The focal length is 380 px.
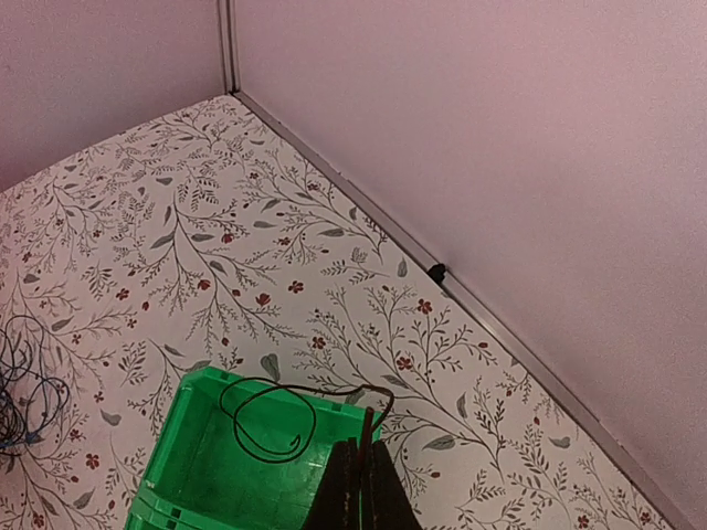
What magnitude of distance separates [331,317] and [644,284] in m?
0.311

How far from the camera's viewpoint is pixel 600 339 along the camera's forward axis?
1.042 ft

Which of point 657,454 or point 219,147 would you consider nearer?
point 657,454

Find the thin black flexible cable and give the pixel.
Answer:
[259, 425]

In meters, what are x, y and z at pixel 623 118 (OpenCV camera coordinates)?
(0.201, -0.108, 0.219)

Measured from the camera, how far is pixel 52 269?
15.62 inches

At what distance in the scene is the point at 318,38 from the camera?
46.3 centimetres

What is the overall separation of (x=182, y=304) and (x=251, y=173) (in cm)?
23.7

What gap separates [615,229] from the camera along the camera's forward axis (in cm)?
26.4

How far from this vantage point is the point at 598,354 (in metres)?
0.326

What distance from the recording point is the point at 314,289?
421mm

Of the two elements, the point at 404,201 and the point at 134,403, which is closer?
the point at 134,403

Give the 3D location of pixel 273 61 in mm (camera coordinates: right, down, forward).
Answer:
(-143, -352, 585)

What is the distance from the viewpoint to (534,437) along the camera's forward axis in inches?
12.86

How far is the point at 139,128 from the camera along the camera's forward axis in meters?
0.614

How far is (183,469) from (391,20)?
488 mm

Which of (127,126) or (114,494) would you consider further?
(127,126)

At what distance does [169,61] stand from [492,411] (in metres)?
0.809
